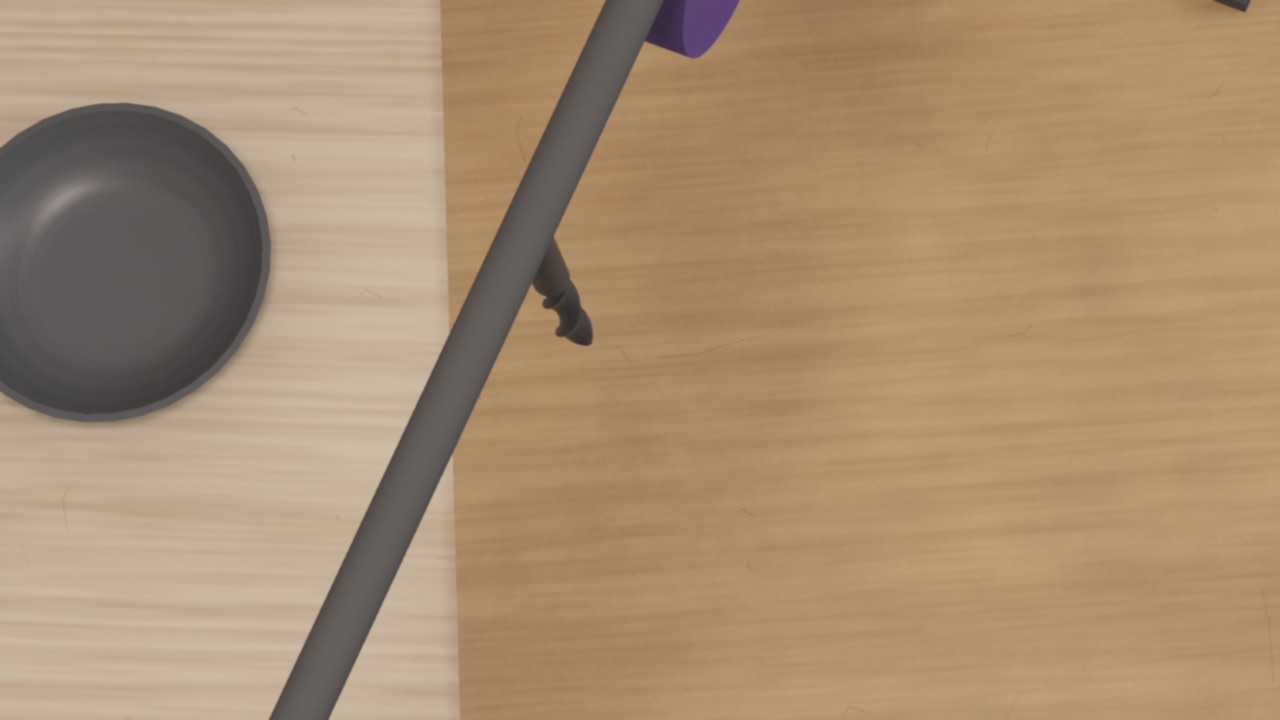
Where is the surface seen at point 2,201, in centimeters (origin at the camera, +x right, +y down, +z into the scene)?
(-22.7, -5.6, 179.5)

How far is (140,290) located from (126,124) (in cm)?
5.9

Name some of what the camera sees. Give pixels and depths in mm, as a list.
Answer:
- bowl [123, 261]: 1794 mm

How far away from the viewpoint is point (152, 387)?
177.0cm

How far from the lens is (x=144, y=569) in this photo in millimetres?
1764

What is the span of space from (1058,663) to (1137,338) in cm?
11.8

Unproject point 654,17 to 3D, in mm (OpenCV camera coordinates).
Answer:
(4, -88, 1303)

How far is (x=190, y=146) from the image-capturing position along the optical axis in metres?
1.789

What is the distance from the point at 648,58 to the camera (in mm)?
1794

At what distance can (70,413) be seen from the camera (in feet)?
5.770

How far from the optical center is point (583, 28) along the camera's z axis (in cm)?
180.0

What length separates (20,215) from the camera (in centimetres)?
179.8

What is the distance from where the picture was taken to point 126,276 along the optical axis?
1792mm

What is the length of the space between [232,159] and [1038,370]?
29.3 centimetres

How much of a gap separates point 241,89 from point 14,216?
9.3 centimetres
